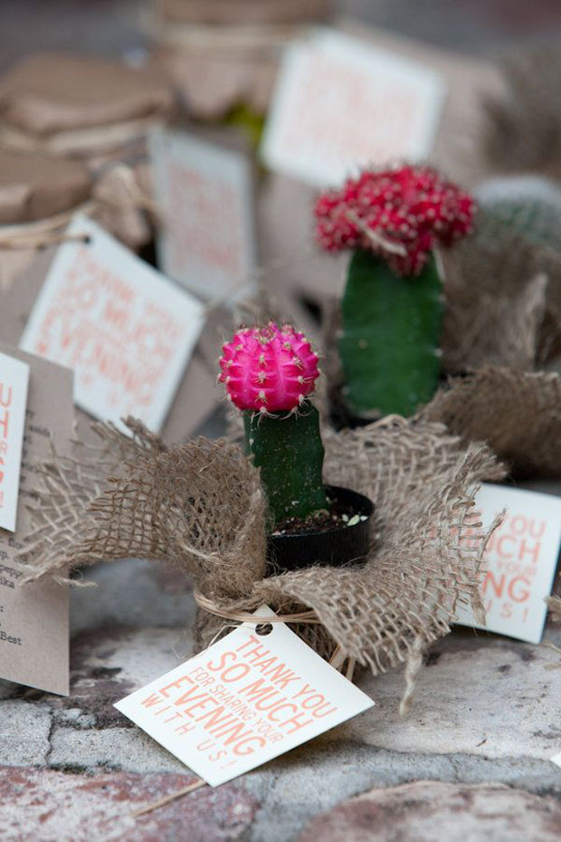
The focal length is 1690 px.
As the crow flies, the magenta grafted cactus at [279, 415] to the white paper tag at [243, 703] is 10.4 centimeters.
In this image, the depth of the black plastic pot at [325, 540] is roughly 61.3 centimeters.
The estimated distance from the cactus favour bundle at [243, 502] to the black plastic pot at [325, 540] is 3.3 centimeters.
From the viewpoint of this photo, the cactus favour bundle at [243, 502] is 62.0 centimeters away.
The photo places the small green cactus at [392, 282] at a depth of 71.8 centimeters.
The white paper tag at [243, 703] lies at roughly 59.4 centimeters from the camera.
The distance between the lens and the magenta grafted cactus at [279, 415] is 61.2 centimeters.
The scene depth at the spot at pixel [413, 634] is 58.5 centimeters.
